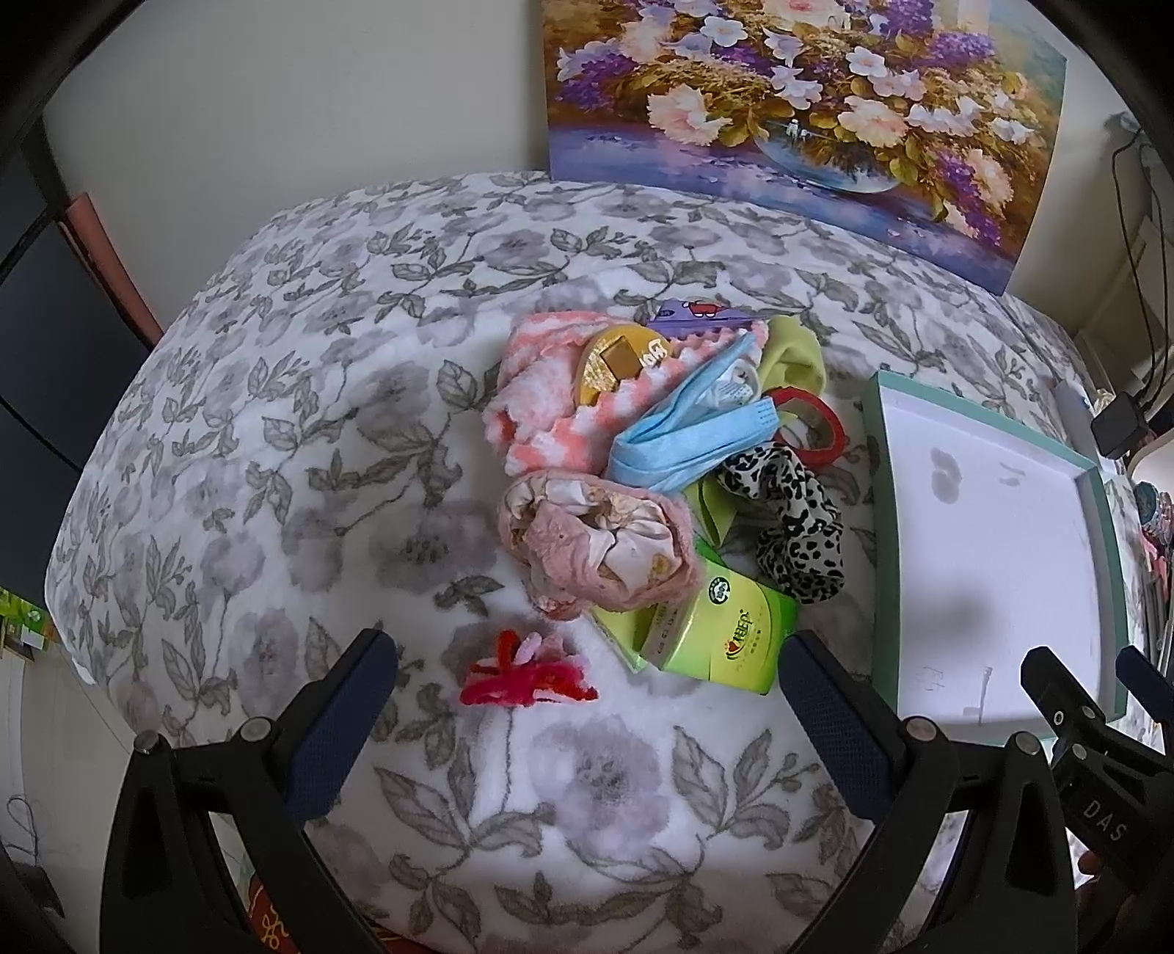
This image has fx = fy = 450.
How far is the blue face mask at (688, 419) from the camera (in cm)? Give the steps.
Real size ≈ 3.3 cm
Endpoints: (670, 395), (720, 462)
Size in the image = √((720 - 670)² + (462 - 395)²) = 84 px
Depth = focal length · real size / size in the image = 450 · 3.3 / 84 = 17.7 cm
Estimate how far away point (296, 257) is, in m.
0.41
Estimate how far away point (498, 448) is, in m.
0.20
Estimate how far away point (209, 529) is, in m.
0.25
